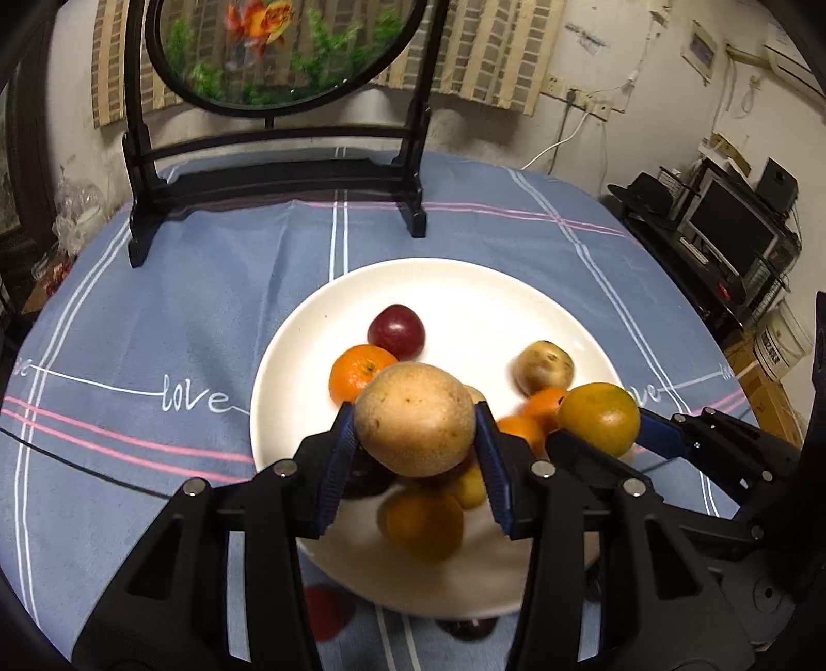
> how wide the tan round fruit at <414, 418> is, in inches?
1.7 inches
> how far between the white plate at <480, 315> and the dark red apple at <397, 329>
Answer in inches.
3.5 inches
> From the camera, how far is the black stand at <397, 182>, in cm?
36.4 centimeters
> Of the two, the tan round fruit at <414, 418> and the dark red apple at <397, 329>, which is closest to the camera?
The tan round fruit
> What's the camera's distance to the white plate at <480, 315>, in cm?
26.0 centimeters
